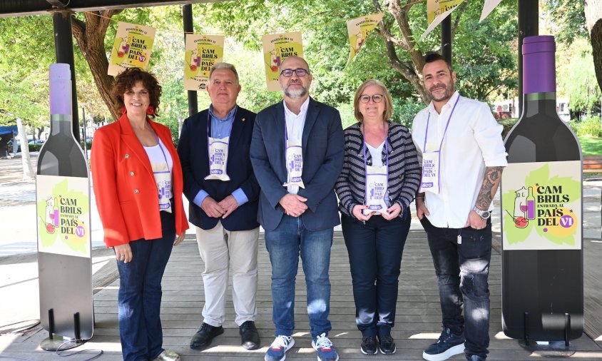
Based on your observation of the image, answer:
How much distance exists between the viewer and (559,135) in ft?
10.3

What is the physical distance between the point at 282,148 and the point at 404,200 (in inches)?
31.5

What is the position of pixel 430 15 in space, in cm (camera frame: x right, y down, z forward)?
(115, -147, 450)

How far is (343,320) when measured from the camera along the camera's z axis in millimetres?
3814

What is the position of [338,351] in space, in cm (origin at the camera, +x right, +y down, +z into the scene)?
(24, 111, 328)

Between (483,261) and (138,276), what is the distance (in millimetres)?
2009

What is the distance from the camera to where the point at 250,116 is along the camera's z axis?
11.5 ft

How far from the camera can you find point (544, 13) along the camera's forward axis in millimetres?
21547

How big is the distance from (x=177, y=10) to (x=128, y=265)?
795 cm

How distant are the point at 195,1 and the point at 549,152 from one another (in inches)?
113

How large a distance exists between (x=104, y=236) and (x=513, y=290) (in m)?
2.56

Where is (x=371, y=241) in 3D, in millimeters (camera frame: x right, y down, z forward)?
(438, 377, 3111)

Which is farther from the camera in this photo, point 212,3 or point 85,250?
point 212,3

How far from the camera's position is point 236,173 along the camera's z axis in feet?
11.1

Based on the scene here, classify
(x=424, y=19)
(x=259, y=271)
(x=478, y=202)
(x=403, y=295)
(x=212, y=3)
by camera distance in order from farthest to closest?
(x=424, y=19) → (x=212, y=3) → (x=259, y=271) → (x=403, y=295) → (x=478, y=202)

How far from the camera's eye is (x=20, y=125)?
20.2m

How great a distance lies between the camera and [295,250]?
3.19 metres

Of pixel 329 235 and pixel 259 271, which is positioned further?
pixel 259 271

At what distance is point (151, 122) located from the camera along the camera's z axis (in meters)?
3.16

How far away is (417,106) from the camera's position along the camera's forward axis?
63.6 feet

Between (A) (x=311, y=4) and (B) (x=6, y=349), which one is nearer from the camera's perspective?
(B) (x=6, y=349)

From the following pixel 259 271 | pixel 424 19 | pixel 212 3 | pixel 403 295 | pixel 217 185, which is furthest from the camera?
pixel 424 19

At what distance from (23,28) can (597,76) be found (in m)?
8.72
